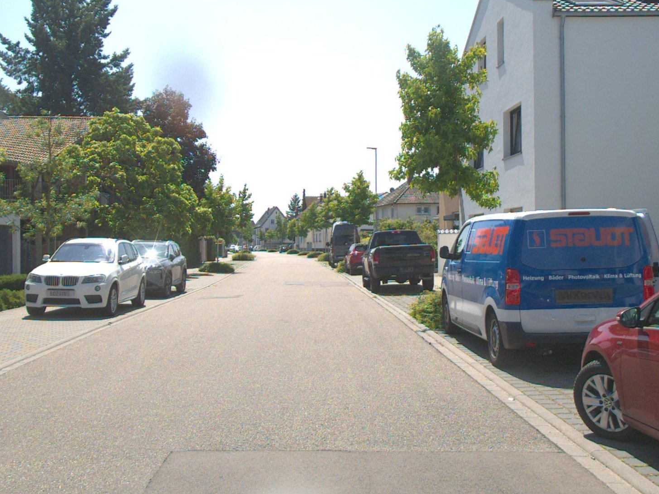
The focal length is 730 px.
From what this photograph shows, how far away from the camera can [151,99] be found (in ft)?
180

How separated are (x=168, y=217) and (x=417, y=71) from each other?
24.5 meters

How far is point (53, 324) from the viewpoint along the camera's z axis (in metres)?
14.5

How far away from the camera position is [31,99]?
57.8 m

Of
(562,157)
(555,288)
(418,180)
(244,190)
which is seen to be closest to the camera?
(555,288)

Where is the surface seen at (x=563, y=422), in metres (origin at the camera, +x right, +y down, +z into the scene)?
(2.03, 1.45, 6.41)

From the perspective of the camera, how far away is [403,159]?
15.2m

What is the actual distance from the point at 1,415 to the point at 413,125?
1009 cm

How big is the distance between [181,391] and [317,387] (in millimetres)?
1436

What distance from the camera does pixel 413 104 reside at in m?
14.4

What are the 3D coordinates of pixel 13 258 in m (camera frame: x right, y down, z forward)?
(-14.30, 0.49, 32.92)

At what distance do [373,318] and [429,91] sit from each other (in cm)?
452

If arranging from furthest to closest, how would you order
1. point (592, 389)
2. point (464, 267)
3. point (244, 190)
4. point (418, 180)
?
point (244, 190) > point (418, 180) > point (464, 267) > point (592, 389)

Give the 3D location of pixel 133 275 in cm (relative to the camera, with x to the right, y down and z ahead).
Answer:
(-479, 65, 1786)

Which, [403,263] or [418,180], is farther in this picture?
[403,263]

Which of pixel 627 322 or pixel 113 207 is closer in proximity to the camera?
pixel 627 322

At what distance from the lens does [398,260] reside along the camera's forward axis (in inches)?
906

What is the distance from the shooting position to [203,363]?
936cm

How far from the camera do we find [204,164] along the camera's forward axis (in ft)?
180

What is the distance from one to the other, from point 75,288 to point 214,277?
21.6m

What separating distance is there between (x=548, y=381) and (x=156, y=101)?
48473 millimetres

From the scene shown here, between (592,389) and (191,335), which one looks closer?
(592,389)

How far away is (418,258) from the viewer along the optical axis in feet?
75.3
